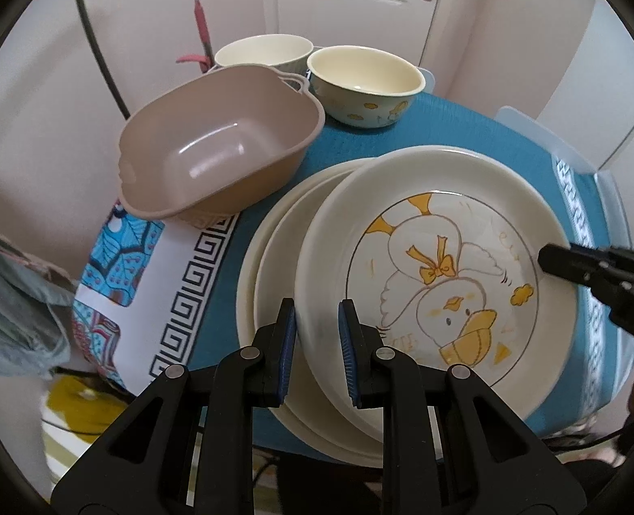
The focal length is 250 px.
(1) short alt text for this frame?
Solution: Robot gripper above plates, bowls and a basin
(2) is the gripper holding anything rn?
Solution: No, there's nothing between its jaws.
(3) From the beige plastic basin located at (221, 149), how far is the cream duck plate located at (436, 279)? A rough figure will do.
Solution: Roughly 24 cm in a straight line.
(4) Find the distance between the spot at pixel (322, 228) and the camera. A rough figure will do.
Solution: 13 cm, roughly.
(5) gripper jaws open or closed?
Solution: Open, with a gap between them
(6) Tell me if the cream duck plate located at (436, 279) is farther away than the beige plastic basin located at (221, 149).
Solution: No
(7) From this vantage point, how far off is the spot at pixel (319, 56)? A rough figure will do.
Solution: 22 cm.
